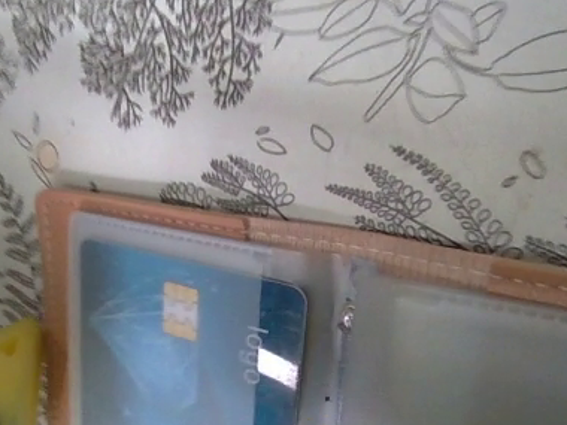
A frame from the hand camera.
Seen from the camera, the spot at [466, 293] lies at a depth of 9.7 centimetres.
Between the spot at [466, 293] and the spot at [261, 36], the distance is 5.8 centimetres.
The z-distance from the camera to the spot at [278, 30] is 10.7 centimetres.
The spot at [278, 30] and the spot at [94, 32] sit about 4.6 centimetres from each other.
